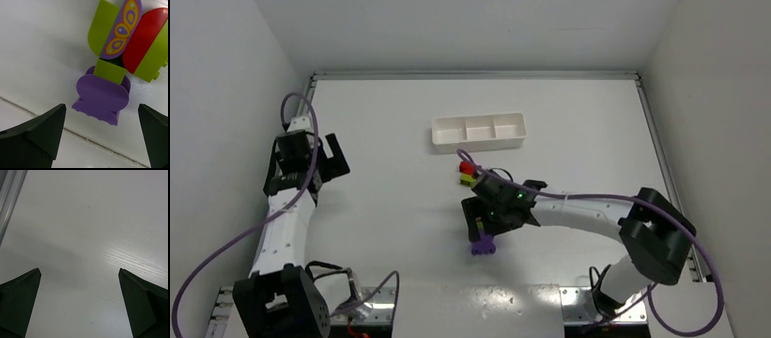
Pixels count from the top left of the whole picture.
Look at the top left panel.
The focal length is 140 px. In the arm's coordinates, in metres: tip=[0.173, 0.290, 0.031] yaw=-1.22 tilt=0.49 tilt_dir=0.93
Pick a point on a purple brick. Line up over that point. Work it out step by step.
Purple brick: pixel (100, 96)
Going straight down, the gripper lands at: (104, 99)
Error right in the picture ≈ -0.005 m
Error up in the picture ≈ 0.004 m
Picture right, in the arm's axes = (cos(yaw), sin(yaw)) = (cos(-1.22), sin(-1.22)) = (0.344, -0.939)
Picture up, in the arm's axes = (-sin(yaw), cos(yaw)) = (0.939, 0.344)
Move = error right × picture right + error up × picture up = -0.005 × (0.344, -0.939) + 0.004 × (0.939, 0.344) = (0.002, 0.006) m
Target = tip + move = (0.173, 0.290) + (0.002, 0.006) = (0.175, 0.296) m
Distance to move = √(0.002² + 0.006²) = 0.006 m
Lined up already (within 0.02 m)? 0.006 < 0.02, so yes
